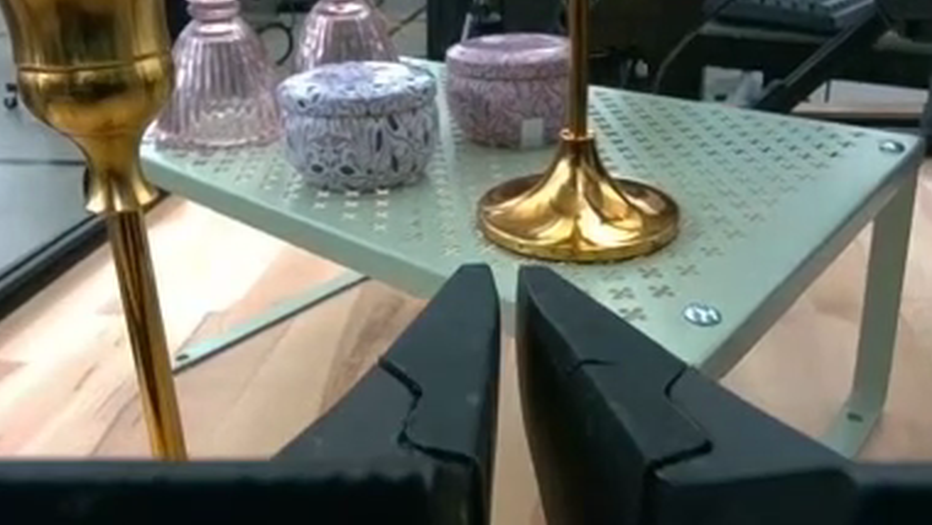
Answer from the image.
### Determine the left-right offset of the lilac holder at [359, 118] from the fingertips. A rough figure will do. Tell me briefly.
0.04 m left or so.

### How distant is the pink round holder at [506, 87] from the gripper fingertips? A rough figure will do. Tell me briefly.
Close to 0.24 m.

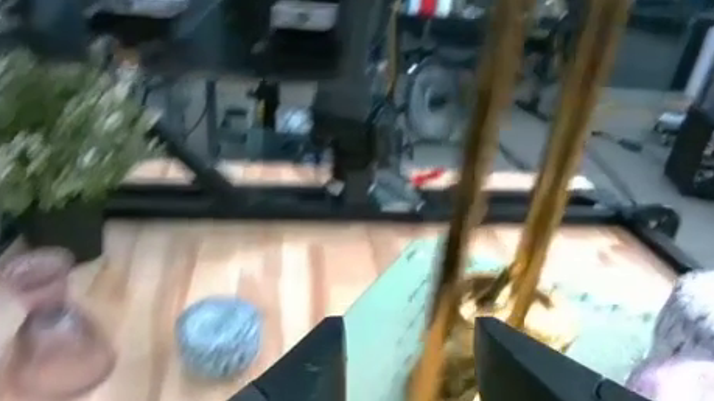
### Determine the left-right offset of the small pale-blue holder at [221, 331] from the fingertips. A rough figure will do. Tell me briefly.
0.12 m left or so.

